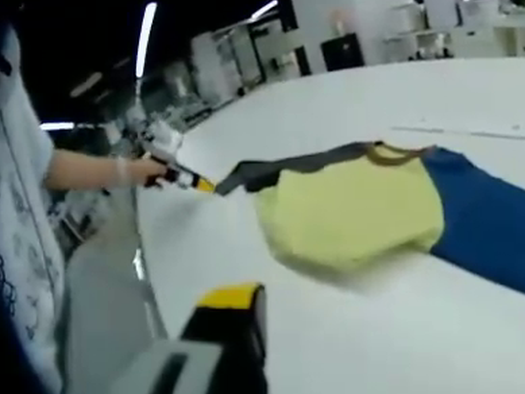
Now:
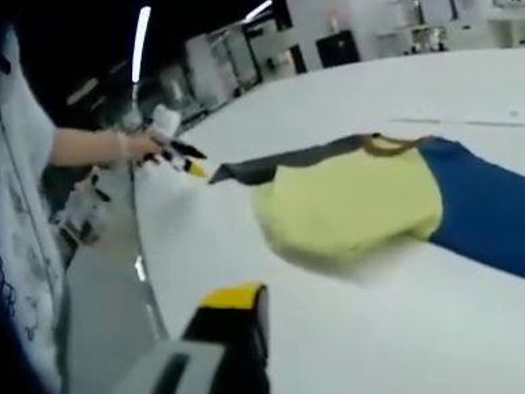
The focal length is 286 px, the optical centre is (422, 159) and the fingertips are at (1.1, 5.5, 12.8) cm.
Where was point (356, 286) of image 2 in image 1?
[359, 296]
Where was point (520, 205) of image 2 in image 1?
[521, 220]
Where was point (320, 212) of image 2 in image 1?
[323, 221]
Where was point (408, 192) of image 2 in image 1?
[410, 203]
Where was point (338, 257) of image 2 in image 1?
[340, 267]
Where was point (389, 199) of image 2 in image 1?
[391, 209]
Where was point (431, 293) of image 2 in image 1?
[431, 305]
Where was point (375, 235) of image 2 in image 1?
[378, 247]
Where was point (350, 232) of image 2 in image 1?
[353, 243]
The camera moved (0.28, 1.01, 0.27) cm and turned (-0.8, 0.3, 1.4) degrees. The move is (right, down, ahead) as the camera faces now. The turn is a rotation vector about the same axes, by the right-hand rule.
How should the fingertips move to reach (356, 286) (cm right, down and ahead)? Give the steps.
Match in image 1: (359, 296)
Lens distortion: too large to triangulate
Depth ≈ 25.9 cm
Right of the camera ≈ -6.5 cm
Down from the camera ≈ 12.6 cm
Offset = (right, down, depth) - fingertips = (-6.5, 12.6, 25.9) - (1.1, 5.5, 12.8) = (-7.6, 7.1, 13.1) cm
Between the fingers? no
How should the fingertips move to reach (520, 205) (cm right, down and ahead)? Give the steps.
Match in image 1: (521, 220)
Lens distortion: small
Without the rotation = (521, 220) rotated by (0.8, -0.3, -1.4) degrees = (520, 213)
Parallax in y = 213 - 205 = 8 px, too small to triangulate
Depth ≈ 31.2 cm
Right of the camera ≈ 11.2 cm
Down from the camera ≈ 5.3 cm
Offset = (right, down, depth) - fingertips = (11.2, 5.3, 31.2) - (1.1, 5.5, 12.8) = (10.1, -0.2, 18.4) cm
Between the fingers? no
